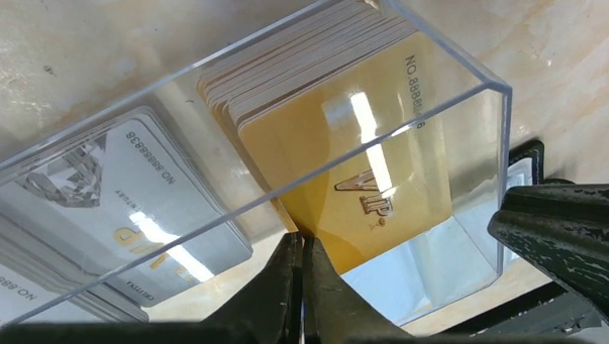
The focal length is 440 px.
Question: What's the depth to the surface at <553, 306> (cm)? Roughly is fine.
Answer: About 38 cm.

Question: What's the depth to the surface at <503, 289> (cm)? Roughly is fine.
Answer: About 33 cm.

Question: What's the depth to the surface at <157, 284> (cm)? Roughly is fine.
Answer: About 18 cm.

